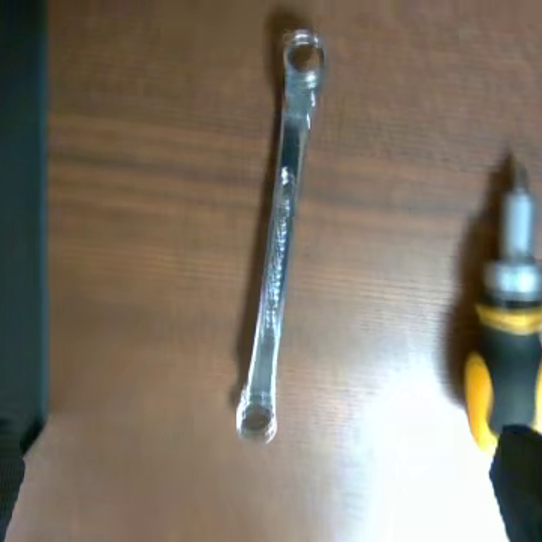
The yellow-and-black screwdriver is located 13.2 cm from the end effector's fingertips.
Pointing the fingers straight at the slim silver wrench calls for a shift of 0.9 cm to the right and 0.5 cm up.
